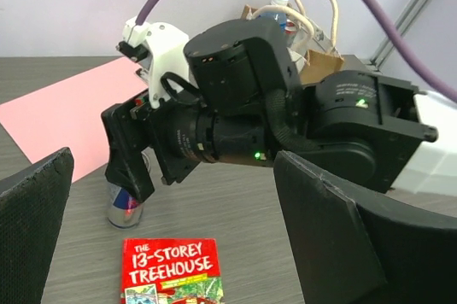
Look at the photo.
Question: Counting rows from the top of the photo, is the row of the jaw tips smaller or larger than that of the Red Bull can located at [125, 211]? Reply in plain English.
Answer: The row number is smaller for the jaw tips.

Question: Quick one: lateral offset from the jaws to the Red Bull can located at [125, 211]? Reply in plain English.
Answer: For the Red Bull can located at [125, 211]: 7.2 cm left.

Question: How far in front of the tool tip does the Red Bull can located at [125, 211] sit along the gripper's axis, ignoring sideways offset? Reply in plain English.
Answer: Something like 10.5 cm.

